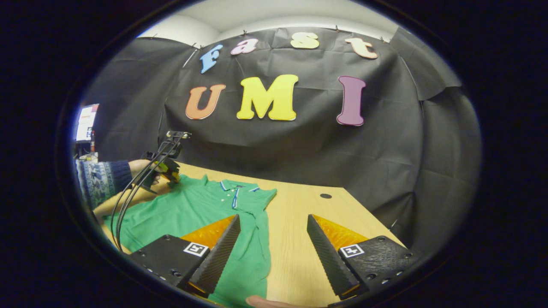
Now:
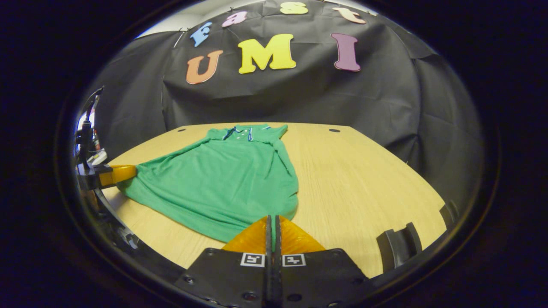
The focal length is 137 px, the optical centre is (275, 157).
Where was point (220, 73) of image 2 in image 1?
[218, 113]
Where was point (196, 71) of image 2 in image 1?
[196, 104]
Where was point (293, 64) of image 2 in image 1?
[292, 116]
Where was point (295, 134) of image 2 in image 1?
[283, 201]
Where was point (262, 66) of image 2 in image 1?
[260, 114]
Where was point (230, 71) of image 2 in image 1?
[229, 113]
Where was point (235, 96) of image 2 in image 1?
[229, 143]
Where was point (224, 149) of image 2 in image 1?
[205, 213]
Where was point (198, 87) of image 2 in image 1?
[195, 123]
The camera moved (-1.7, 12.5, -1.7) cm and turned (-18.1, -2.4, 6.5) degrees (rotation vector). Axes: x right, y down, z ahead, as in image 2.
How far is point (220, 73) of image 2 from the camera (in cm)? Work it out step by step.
In image 1: (218, 113)
Lens distortion: too large to triangulate
Depth by eye ≈ 68.4 cm
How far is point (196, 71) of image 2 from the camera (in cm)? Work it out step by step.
In image 1: (196, 104)
Lens distortion: too large to triangulate
Depth by eye ≈ 68.1 cm
